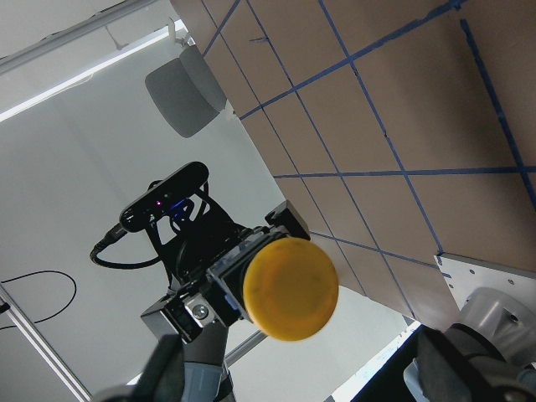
| fingertip-to-yellow cap at pixel <291, 282> displacement (cm; positive means right and down and forward) | (-0.3, -2.5, -0.1) |
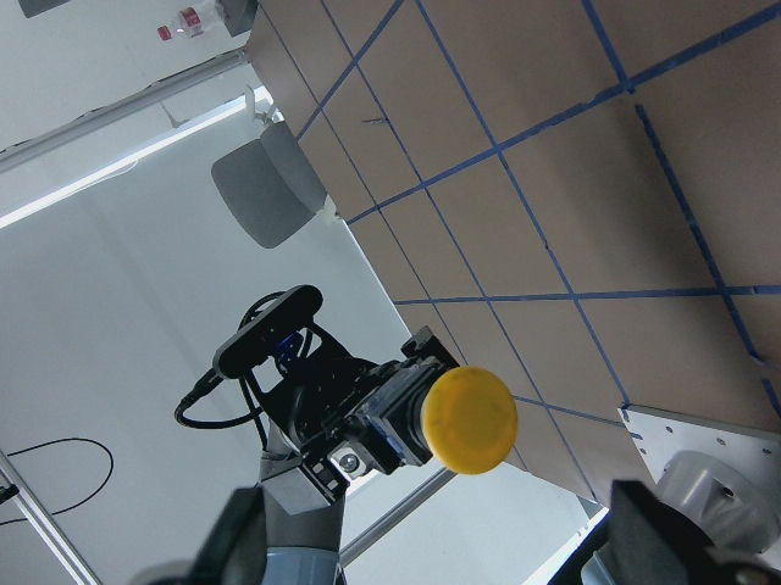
| fingertip-to-yellow cap at pixel <470, 414> displacement (cm; use signs: + is right and down and forward) | (1.8, -0.4, 5.9) |
